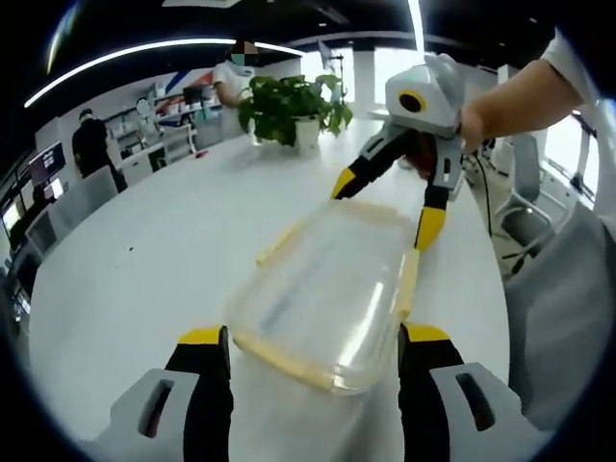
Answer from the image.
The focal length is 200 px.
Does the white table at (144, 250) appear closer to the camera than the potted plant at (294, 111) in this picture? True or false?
true
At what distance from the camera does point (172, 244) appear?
28.5 centimetres
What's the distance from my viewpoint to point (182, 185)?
51.0 centimetres
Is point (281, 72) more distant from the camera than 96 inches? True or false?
true
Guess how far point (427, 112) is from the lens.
14.2 centimetres
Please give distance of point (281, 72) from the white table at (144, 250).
666.9 centimetres
